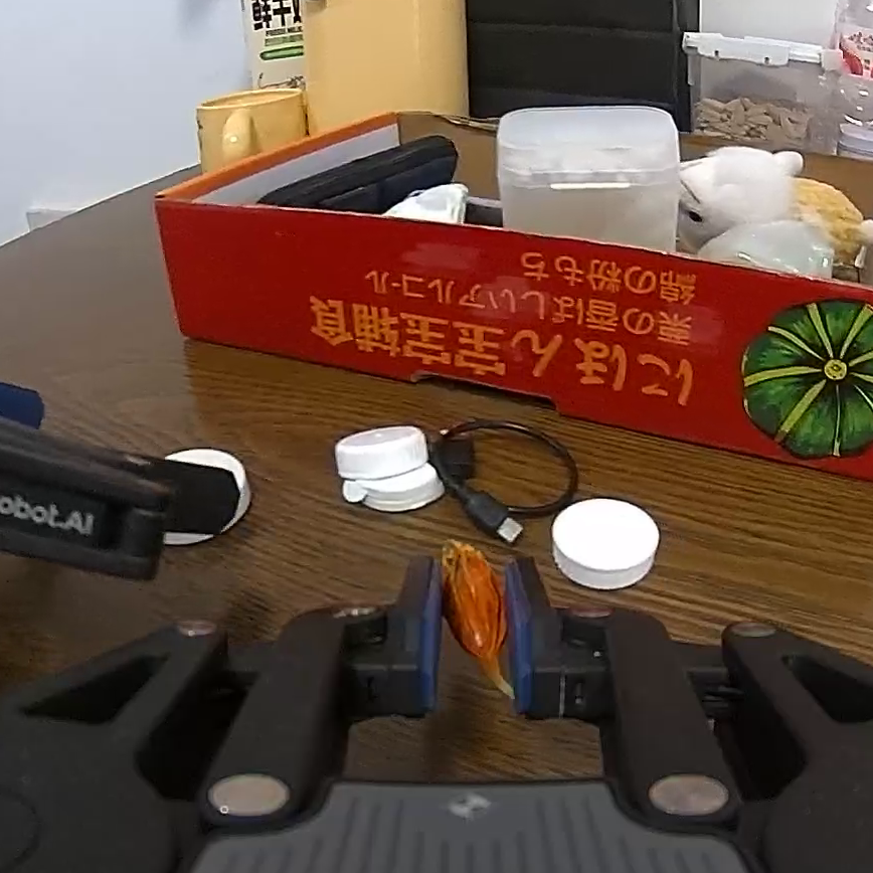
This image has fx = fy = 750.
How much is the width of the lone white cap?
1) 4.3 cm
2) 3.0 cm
2

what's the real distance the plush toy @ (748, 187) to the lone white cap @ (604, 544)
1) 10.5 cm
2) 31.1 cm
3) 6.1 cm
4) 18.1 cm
4

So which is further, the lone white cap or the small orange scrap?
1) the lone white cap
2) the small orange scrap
1

